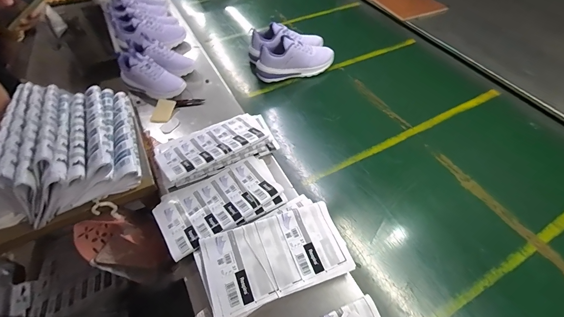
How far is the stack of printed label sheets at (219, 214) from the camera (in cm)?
56.8
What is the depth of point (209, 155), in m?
0.616
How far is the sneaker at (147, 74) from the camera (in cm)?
77.8
